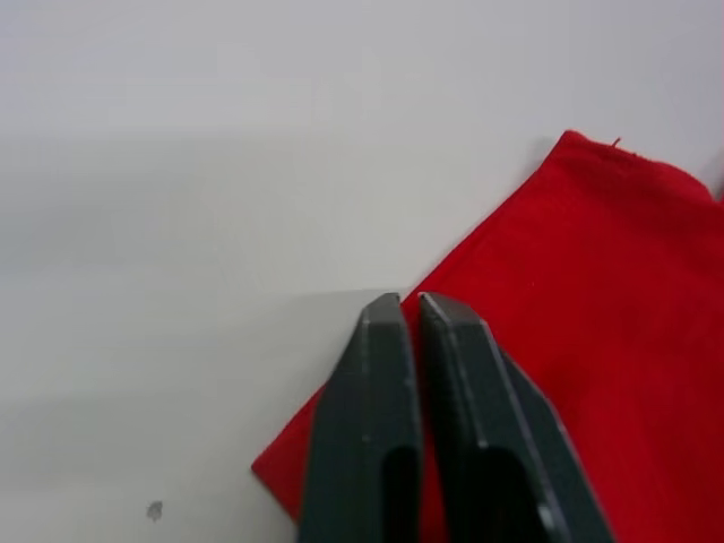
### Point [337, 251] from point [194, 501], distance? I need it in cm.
6.1 cm

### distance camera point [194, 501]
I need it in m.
0.084 m

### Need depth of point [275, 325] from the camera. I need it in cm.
10.0 cm

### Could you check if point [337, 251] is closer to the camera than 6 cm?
no

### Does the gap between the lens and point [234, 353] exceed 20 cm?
no

